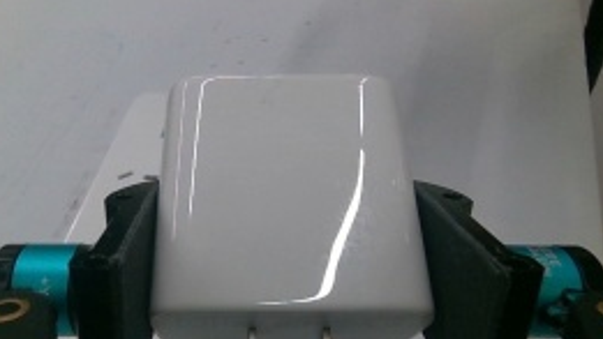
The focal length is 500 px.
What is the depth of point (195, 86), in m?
0.097
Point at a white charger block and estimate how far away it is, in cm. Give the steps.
Location: (289, 254)
Edges: (160, 212), (414, 212)
Size in the image = 414 - 160 = 254 px
Actual size ~ 4.2 cm
Distance = focal length * actual size / size in the image = 500 * 4.2 / 254 = 8.3 cm
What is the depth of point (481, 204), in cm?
24.2
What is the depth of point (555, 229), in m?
0.227
